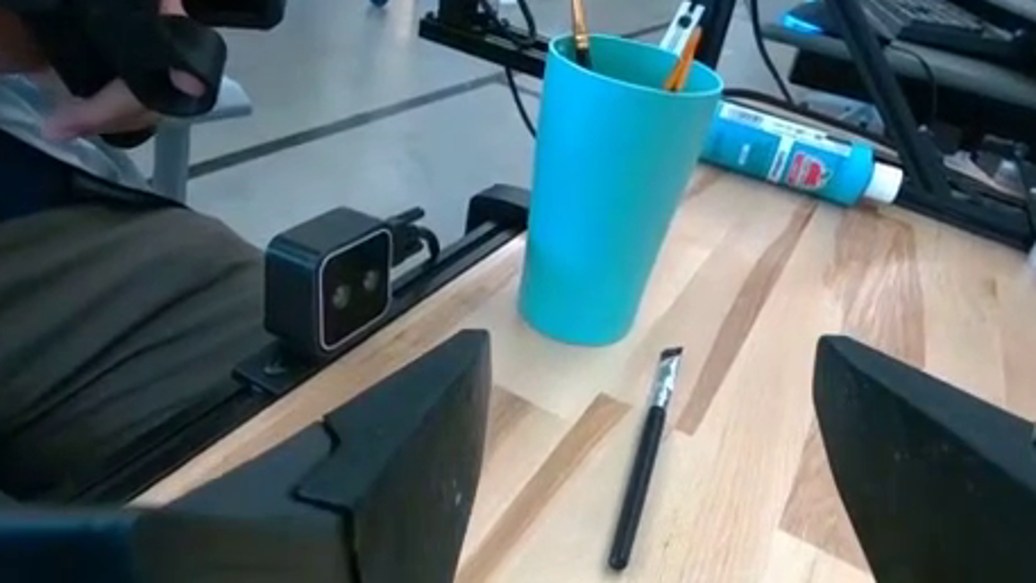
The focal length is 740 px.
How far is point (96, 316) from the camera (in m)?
0.443
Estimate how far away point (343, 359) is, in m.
0.307
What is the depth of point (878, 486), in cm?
8.7
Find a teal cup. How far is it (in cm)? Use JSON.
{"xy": [622, 130], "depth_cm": 29.1}
